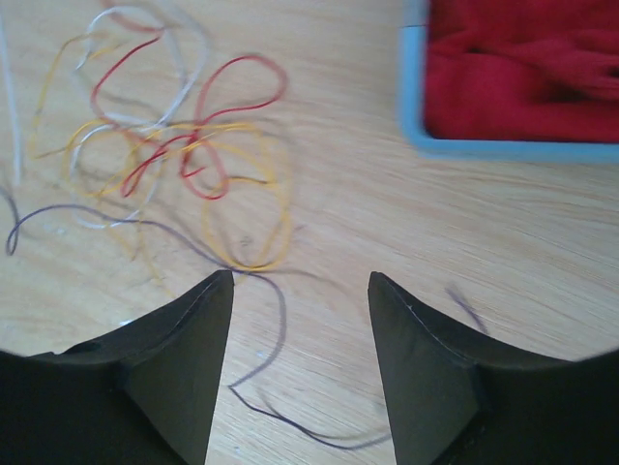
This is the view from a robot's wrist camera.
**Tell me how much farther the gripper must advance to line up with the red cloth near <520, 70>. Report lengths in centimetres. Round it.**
12

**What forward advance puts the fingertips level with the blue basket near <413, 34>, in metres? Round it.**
0.13

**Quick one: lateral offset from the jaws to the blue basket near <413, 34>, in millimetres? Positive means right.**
59

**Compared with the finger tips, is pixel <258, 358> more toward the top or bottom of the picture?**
bottom

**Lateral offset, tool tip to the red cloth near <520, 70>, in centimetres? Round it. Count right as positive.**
12

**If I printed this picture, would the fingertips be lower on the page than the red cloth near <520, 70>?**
yes

